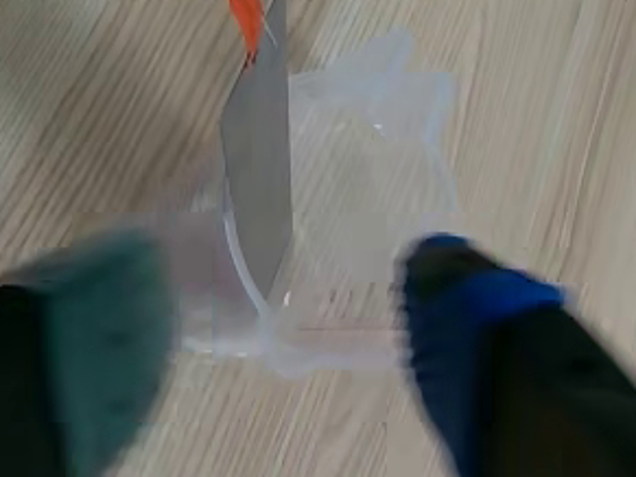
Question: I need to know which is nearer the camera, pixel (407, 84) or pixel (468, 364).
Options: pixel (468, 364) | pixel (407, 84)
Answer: pixel (468, 364)

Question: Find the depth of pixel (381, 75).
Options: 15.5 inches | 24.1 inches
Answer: 15.5 inches

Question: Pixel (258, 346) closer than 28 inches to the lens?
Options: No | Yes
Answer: Yes

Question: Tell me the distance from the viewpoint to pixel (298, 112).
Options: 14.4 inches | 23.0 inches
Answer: 14.4 inches

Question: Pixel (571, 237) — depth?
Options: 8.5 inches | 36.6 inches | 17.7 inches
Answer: 17.7 inches

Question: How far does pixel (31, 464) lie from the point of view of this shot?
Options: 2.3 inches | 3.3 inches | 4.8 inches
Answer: 3.3 inches

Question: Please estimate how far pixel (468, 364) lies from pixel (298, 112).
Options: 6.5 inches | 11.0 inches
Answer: 11.0 inches

